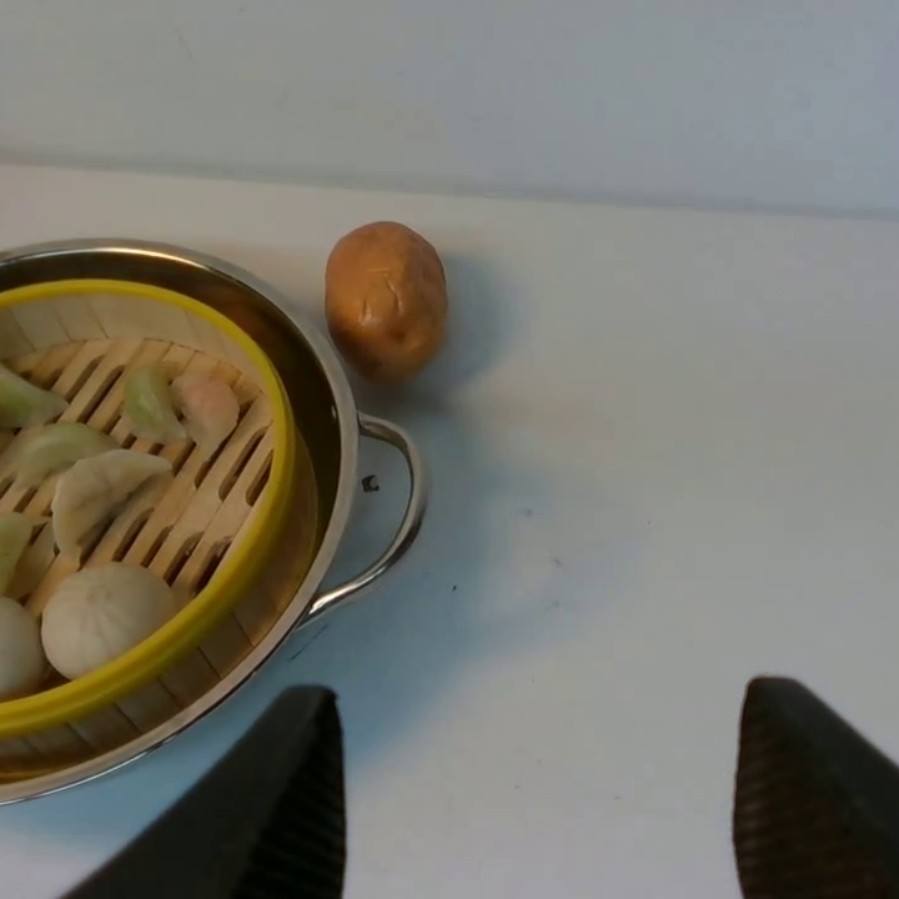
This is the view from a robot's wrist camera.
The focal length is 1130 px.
- the potato at (382, 270) aperture needed: 2 inches
- object length the potato at (382, 270): 3 inches
